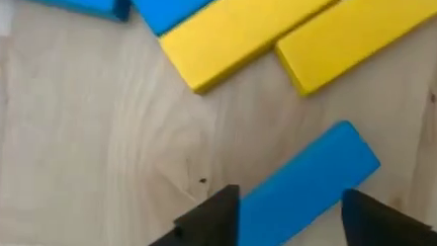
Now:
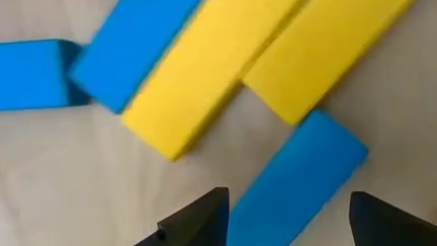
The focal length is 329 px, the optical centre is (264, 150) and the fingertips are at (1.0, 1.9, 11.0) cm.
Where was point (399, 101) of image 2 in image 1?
[386, 102]
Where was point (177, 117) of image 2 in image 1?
[209, 56]
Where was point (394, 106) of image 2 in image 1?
[381, 105]
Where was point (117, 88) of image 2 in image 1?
[164, 14]
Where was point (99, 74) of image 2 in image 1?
out of view
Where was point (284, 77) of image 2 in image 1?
[311, 51]
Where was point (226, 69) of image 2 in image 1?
[265, 29]
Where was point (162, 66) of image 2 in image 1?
[211, 8]
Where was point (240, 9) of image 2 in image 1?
out of view
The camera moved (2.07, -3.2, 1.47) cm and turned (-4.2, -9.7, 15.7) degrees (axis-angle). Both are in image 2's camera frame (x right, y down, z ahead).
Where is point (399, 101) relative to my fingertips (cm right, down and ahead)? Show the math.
Match in image 1: (386, 102)
Lens distortion: small
Without the rotation = (386, 102) rotated by (4.2, 9.7, -15.7) degrees = (433, 30)
Parallax in y = 30 - 101 = -71 px
Pixels from centre = 30 - 150 = -120 px
Depth = (focal length · move down - pixels from centre · move ahead) / parallax = (329 · (-3.2) - (-120) · 1.47) / (-71) = (-1052.8 - (-176.4)) / (-71) = -876.4 / (-71) = 12.3 cm
Right of the camera = (x - centre x) · depth / focal length = (399 - 264) · 12.3 / 329 = 5.0 cm
Down from the camera = (y - centre y) · depth / focal length = (101 - 150) · 12.3 / 329 = -1.8 cm
From the fingertips = (right, down, depth) - fingertips = (5.0, -1.8, 12.3) - (1.0, 1.9, 11.0) = (4.0, -3.7, 1.3) cm
Would the fingertips close on that exact spot? no
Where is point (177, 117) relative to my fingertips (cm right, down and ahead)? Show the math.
Match in image 1: (209, 56)
Lens distortion: small
Without the rotation = (209, 56) rotated by (4.2, 9.7, -15.7) degrees = (237, 43)
Parallax in y = 43 - 117 = -74 px
Pixels from centre = 43 - 150 = -107 px
Depth = (focal length · move down - pixels from centre · move ahead) / parallax = (329 · (-3.2) - (-107) · 1.47) / (-74) = (-1052.8 - (-157.29)) / (-74) = -895.51 / (-74) = 12.1 cm
Right of the camera = (x - centre x) · depth / focal length = (177 - 264) · 12.1 / 329 = -3.2 cm
Down from the camera = (y - centre y) · depth / focal length = (117 - 150) · 12.1 / 329 = -1.2 cm
From the fingertips = (right, down, depth) - fingertips = (-3.2, -1.2, 12.1) - (1.0, 1.9, 11.0) = (-4.2, -3.1, 1.1) cm
Would the fingertips close on that exact spot? no
